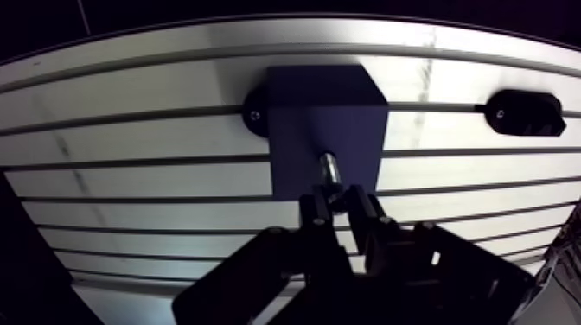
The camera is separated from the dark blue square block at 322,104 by 19.4 centimeters.
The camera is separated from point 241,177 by 31.4 centimeters.
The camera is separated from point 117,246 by 38.2 centimeters.
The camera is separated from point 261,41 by 23.4 centimeters.
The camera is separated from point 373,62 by 24.4 centimeters.
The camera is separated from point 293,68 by 24.0 centimeters.
